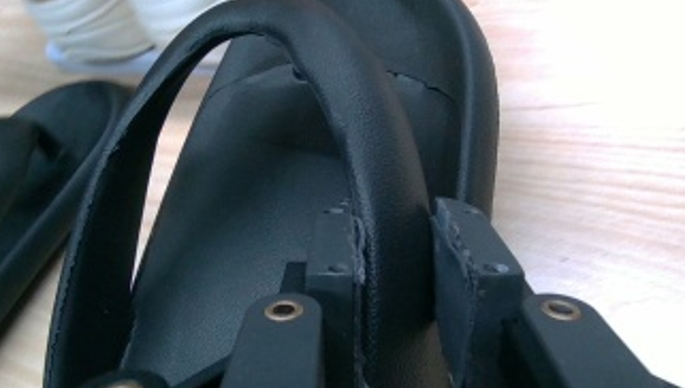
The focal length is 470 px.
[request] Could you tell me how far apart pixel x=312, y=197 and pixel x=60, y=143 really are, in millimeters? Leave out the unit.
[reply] 197
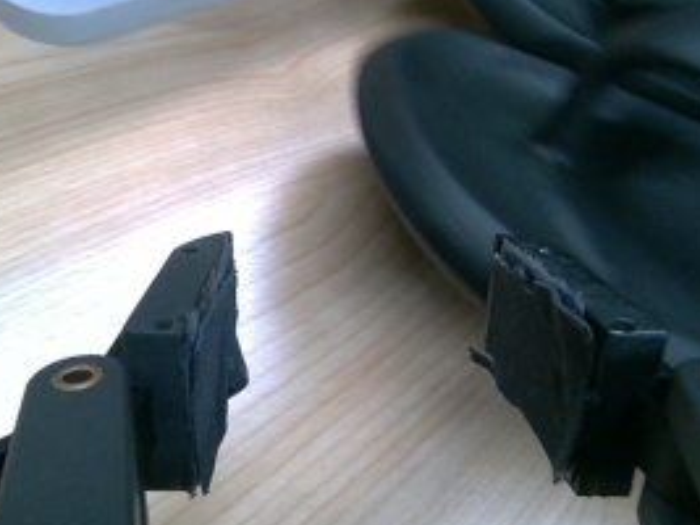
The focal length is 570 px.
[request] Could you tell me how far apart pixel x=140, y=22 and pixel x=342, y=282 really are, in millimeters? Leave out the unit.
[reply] 109
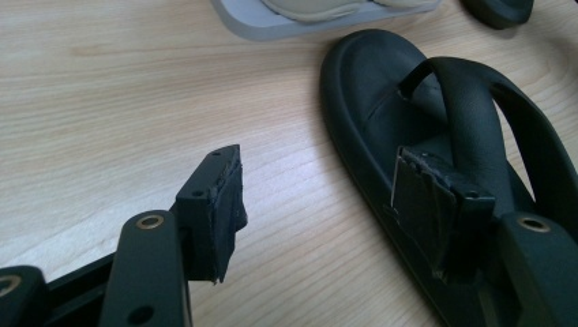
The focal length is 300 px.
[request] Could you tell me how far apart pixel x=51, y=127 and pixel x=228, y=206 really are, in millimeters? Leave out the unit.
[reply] 115
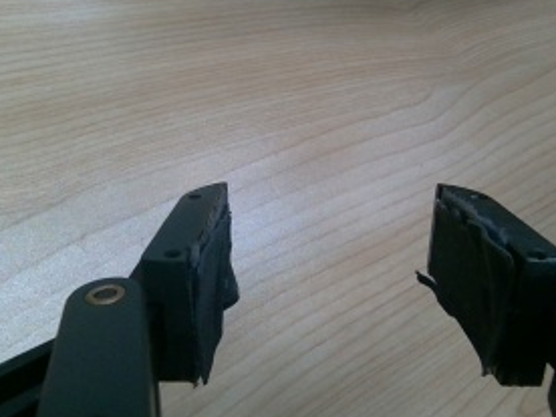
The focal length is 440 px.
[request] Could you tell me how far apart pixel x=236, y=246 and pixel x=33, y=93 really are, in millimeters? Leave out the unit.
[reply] 84
